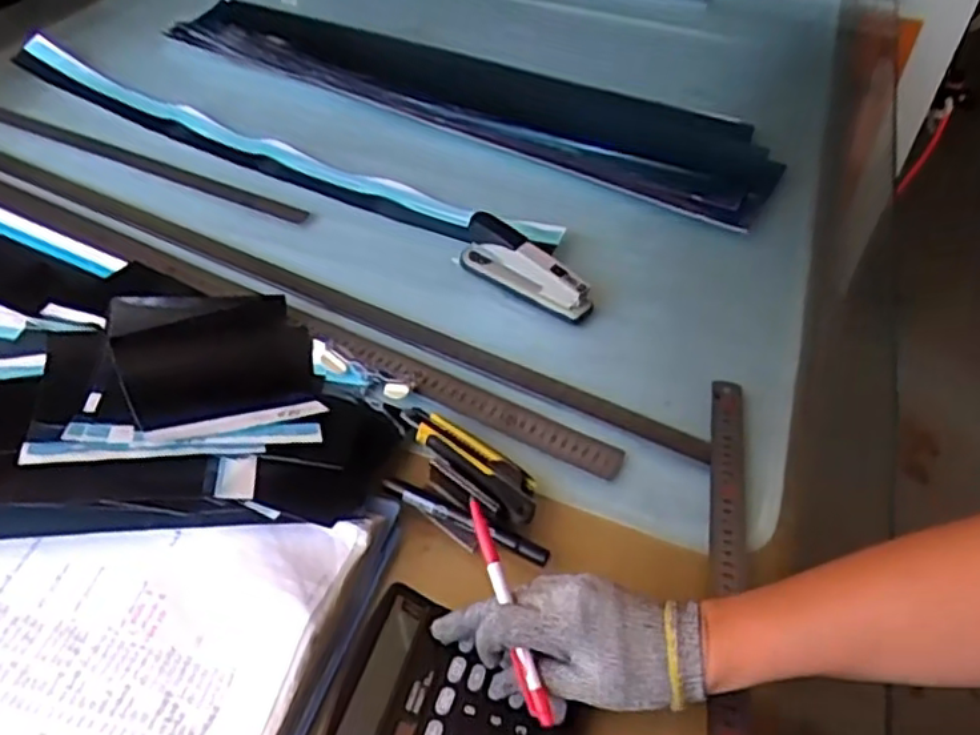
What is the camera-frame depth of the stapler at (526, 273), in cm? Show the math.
Edges: (469, 237), (592, 300)
Real size across the view ≈ 14.3 cm
Apparent size = √((592 − 469)² + (300 − 237)²) = 138 px
Focal length ≈ 800 px
Distance = focal length × real size / apparent size = 800 × 14.3 / 138 = 82.9 cm
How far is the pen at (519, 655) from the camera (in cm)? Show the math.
Edges: (468, 501), (549, 728)
Real size across the view ≈ 15.0 cm
Apparent size = √((549 − 468)² + (728 − 501)²) = 241 px
Distance = focal length × real size / apparent size = 800 × 15.0 / 241 = 49.8 cm
